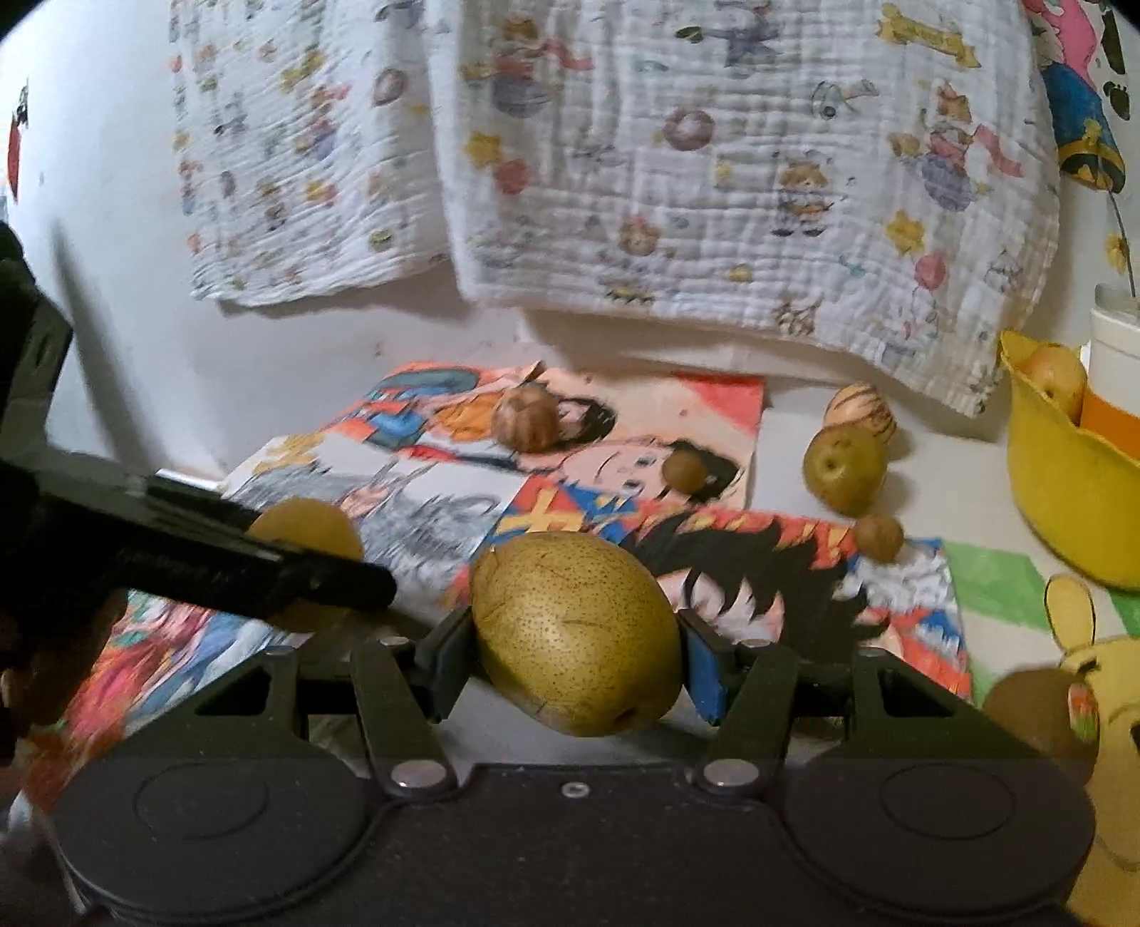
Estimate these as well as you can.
Does nudging the brown fruit at (x=876, y=535) on its left side, as the camera sees it, move it farther or closer, relative to the pear at (x=579, y=639)?
farther

Cutting the photo along a vertical line between the brown fruit at (x=876, y=535) and the pear at (x=579, y=639), which half, right or left, would the brown fruit at (x=876, y=535) end up in?
right

First claim: the brown fruit at (x=876, y=535) is closer to the camera than the pear at (x=579, y=639). Second claim: the pear at (x=579, y=639) is closer to the camera than the brown fruit at (x=876, y=535). Which should be accepted, the first claim or the second claim?
the second claim

